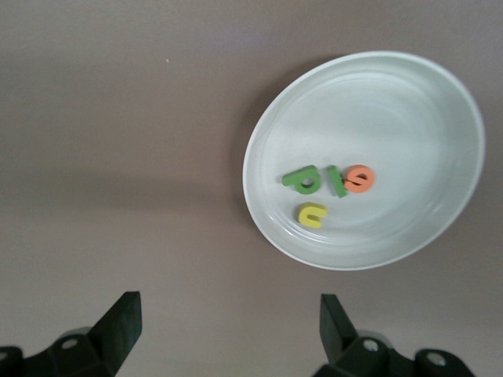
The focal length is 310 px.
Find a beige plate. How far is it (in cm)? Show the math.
Position in the image: (409, 102)
Edge pixels: (251, 217), (476, 104)
Apparent size = √((476 − 251)² + (217 − 104)²) = 252 px
Actual size ≈ 19.6 cm
Distance = focal length × actual size / apparent size = 310 × 19.6 / 252 = 24.1 cm
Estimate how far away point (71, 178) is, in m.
0.287
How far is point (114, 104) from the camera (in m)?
0.256
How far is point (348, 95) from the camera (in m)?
0.244
